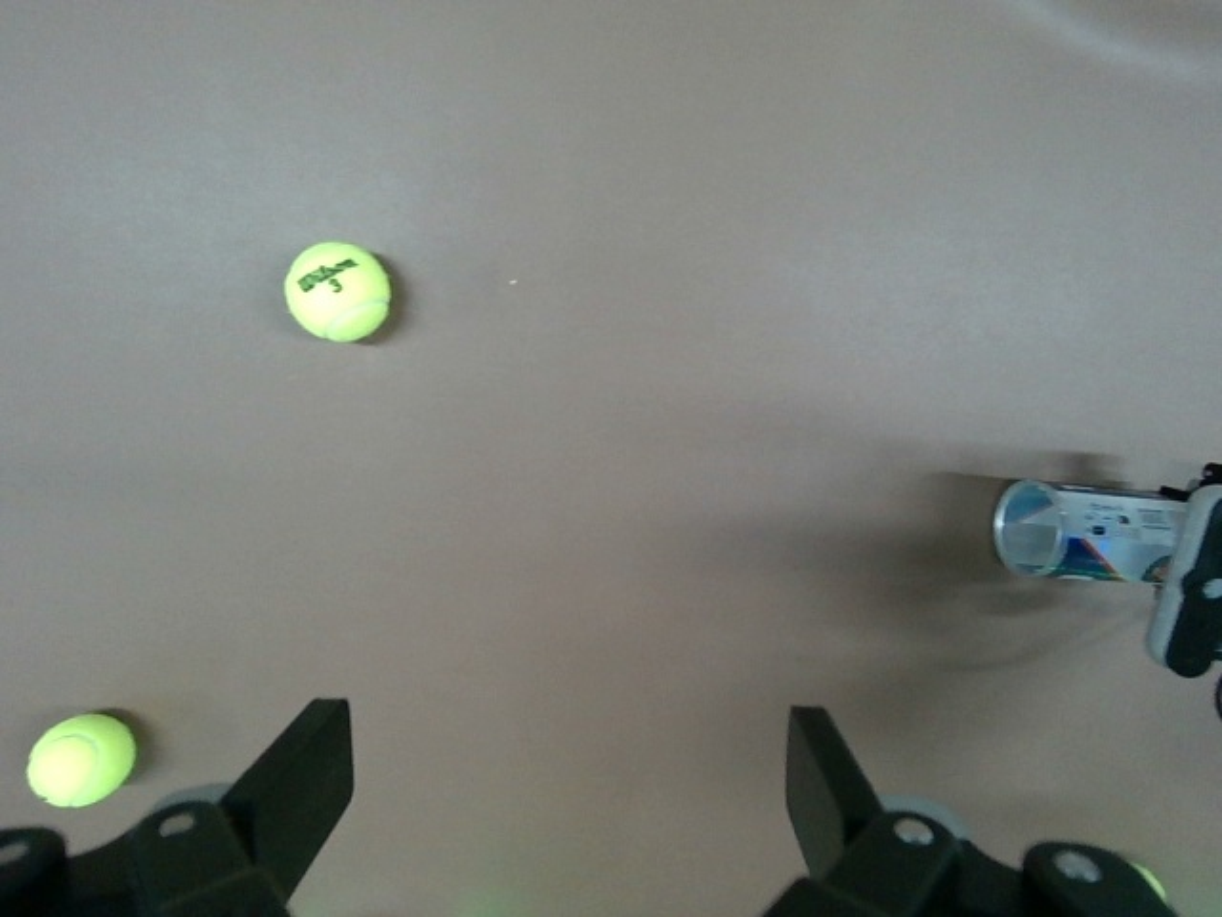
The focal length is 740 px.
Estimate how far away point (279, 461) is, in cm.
57.3
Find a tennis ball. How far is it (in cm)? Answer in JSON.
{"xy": [337, 287], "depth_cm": 49.3}
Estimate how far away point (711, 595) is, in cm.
62.5
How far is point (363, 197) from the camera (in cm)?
54.0
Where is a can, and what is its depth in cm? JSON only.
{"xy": [1054, 530], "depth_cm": 56.9}
